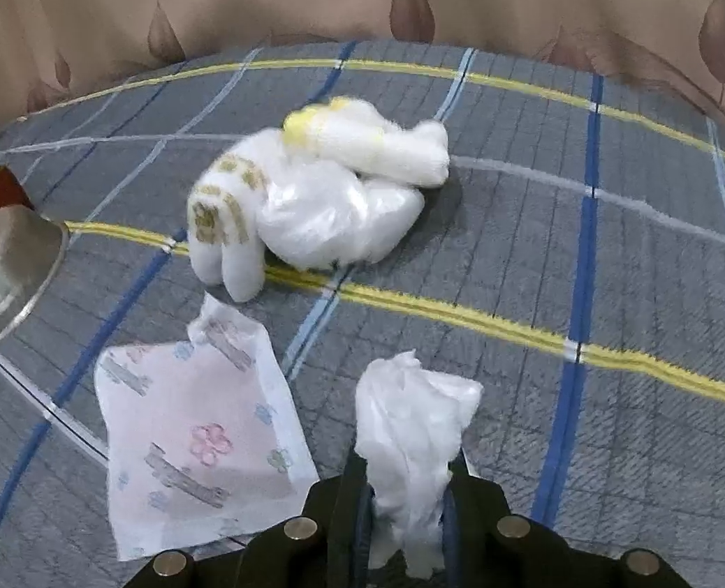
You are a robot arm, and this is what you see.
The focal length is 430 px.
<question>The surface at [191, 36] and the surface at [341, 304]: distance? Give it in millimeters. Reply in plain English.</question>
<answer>404 mm or so.</answer>
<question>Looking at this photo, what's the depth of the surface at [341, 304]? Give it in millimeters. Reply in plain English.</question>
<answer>The depth is 182 mm.</answer>
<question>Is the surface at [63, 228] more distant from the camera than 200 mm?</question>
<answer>Yes.</answer>
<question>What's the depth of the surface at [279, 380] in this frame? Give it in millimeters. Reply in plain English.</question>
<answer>149 mm or so.</answer>
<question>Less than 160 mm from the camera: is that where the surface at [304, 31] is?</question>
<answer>No.</answer>
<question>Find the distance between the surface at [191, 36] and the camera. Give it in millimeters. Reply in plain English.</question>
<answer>390 mm or so.</answer>
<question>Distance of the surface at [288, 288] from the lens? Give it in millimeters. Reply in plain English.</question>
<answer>Around 191 mm.</answer>
